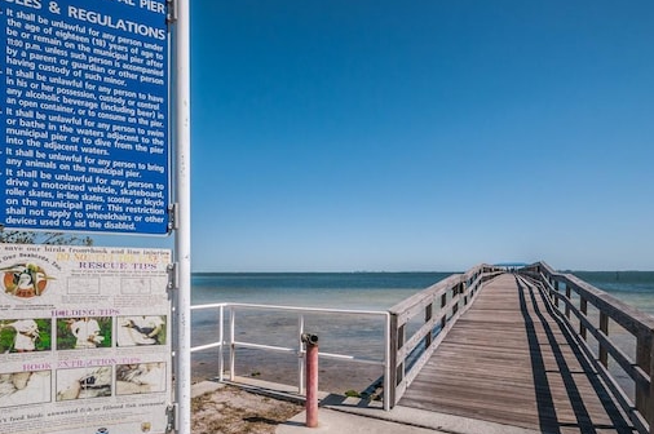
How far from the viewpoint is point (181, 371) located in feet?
9.43

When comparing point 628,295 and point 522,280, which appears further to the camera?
point 628,295

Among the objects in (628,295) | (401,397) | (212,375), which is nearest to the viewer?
(401,397)

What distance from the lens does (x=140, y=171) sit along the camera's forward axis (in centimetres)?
280

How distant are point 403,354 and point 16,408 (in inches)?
165

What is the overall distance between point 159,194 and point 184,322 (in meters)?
0.85

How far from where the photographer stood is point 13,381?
2.49 meters

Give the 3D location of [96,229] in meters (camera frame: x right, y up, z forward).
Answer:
(-1.38, -0.07, 2.63)

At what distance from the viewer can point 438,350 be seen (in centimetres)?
802

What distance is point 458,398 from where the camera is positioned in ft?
18.4

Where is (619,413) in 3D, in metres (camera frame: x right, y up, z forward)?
(3.36, -2.26, 5.02)

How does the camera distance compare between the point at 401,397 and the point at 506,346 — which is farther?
the point at 506,346

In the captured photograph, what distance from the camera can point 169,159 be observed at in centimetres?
291

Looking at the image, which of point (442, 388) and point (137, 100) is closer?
point (137, 100)

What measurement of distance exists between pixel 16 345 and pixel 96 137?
50.2 inches

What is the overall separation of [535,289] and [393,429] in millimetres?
19973

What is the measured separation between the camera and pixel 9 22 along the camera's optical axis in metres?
2.48

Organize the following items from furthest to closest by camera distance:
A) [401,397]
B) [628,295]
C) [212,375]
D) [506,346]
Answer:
[628,295], [212,375], [506,346], [401,397]

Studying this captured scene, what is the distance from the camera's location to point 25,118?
8.17ft

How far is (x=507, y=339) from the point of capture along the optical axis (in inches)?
355

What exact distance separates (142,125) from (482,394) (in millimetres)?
5224

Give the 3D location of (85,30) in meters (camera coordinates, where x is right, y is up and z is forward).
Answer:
(-1.46, 1.13, 2.66)

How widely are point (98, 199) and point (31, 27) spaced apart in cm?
104
